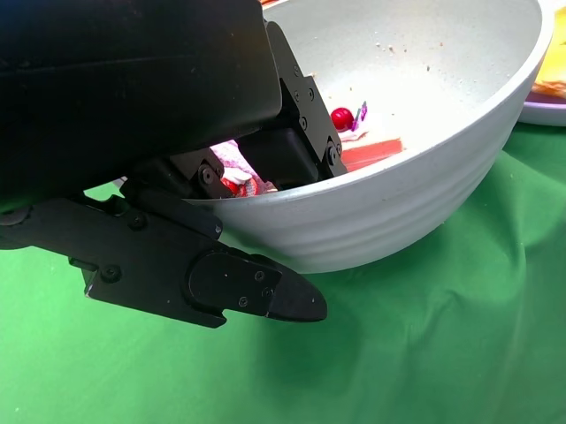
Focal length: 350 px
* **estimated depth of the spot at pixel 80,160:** 67 millimetres
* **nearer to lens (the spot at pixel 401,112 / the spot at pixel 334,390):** the spot at pixel 334,390
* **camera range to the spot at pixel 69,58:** 61 millimetres
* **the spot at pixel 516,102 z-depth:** 121 millimetres
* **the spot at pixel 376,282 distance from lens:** 177 millimetres
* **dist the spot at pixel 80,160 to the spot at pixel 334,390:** 135 millimetres
